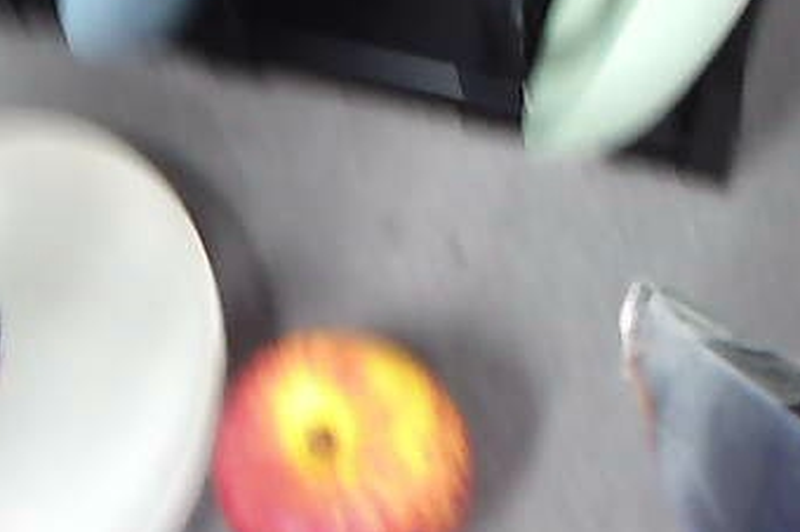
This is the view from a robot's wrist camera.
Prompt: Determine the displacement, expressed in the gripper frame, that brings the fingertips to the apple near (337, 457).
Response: Right 0.6 centimeters / down 11.7 centimeters / forward 11.6 centimeters

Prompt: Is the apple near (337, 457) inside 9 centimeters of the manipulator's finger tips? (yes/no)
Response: No

